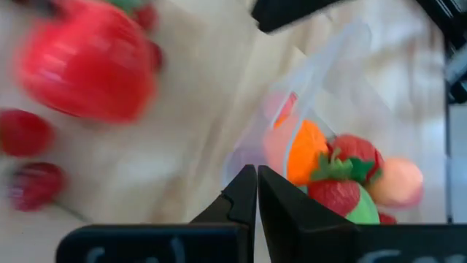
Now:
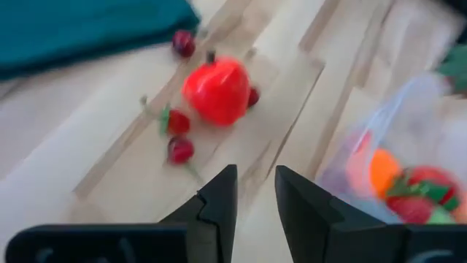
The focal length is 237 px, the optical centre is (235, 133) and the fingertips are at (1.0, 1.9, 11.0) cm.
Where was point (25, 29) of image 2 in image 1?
out of view
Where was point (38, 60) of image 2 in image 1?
out of view
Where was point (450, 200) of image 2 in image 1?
[373, 176]
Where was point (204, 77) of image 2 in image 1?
[55, 43]
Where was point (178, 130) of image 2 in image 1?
[28, 149]
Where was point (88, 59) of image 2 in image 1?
out of view
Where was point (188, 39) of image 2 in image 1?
out of view
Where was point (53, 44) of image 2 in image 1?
out of view
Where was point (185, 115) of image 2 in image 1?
[42, 116]
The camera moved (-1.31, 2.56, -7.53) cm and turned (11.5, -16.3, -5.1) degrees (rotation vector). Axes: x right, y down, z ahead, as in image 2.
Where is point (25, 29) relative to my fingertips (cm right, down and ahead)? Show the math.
Match in image 1: out of view, so can't triangulate
Depth by eye ≈ 20.4 cm
Right of the camera ≈ -18.3 cm
Down from the camera ≈ -9.1 cm
From the fingertips = (right, down, depth) - fingertips = (-18.3, -9.1, 20.4) - (1.0, 1.9, 11.0) = (-19.3, -11.0, 9.4) cm
Between the fingers? no
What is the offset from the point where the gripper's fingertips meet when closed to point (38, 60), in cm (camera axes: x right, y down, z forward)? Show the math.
Match in image 1: out of view, so can't triangulate
Depth by eye ≈ 19.4 cm
Right of the camera ≈ -16.4 cm
Down from the camera ≈ -6.1 cm
From the fingertips = (right, down, depth) - fingertips = (-16.4, -6.1, 19.4) - (1.0, 1.9, 11.0) = (-17.4, -8.0, 8.4) cm
Between the fingers? no
